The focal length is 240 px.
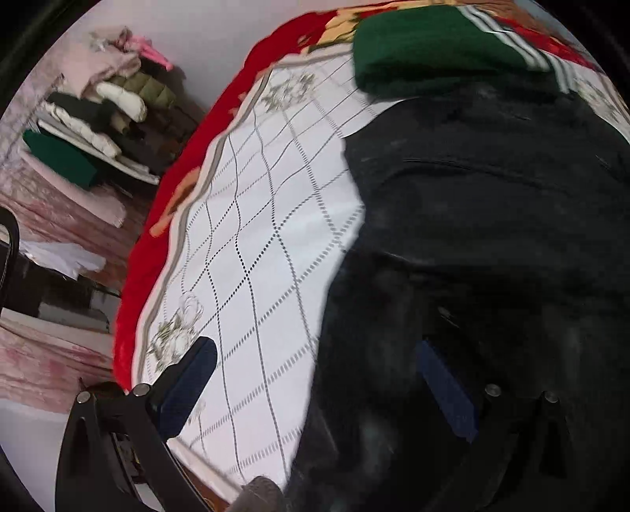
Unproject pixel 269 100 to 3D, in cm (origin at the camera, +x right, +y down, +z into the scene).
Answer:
(-10.2, -35.9, 43.0)

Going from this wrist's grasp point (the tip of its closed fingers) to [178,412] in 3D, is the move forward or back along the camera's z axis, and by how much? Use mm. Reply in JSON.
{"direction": "back", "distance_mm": 65}

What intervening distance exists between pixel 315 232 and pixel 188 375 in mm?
208

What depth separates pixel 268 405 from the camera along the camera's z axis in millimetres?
217

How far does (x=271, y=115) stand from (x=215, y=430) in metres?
0.523

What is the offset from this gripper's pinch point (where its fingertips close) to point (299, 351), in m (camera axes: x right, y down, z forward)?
(-0.017, 0.048, 0.096)

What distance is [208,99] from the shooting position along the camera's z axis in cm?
127.1

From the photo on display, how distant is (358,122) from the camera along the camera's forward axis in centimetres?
29.6

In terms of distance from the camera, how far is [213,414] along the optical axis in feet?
0.768

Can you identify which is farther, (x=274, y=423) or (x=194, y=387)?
(x=274, y=423)

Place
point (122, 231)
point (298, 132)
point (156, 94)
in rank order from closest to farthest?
point (298, 132) < point (156, 94) < point (122, 231)

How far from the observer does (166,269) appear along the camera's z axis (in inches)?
14.17

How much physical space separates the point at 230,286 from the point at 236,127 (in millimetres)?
359

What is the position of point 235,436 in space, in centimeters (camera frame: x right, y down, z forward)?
(-9.2, 19.4, 21.5)

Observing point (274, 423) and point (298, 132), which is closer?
point (274, 423)

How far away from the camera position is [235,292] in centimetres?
28.3

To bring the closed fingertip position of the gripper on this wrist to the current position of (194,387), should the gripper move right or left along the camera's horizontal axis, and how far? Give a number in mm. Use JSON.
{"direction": "left", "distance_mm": 49}

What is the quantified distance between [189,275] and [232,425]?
0.721 ft

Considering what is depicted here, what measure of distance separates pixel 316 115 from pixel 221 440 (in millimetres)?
484

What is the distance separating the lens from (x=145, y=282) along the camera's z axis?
381 mm

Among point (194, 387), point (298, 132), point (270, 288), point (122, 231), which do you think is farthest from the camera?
point (122, 231)

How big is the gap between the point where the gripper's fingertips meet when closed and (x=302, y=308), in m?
0.112

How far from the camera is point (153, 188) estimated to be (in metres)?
1.100

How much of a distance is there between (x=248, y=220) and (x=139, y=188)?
4.077 feet

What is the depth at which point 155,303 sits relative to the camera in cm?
34.1

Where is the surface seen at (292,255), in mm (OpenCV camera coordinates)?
(-27, -12, 267)

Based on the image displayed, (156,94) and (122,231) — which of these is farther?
(122,231)
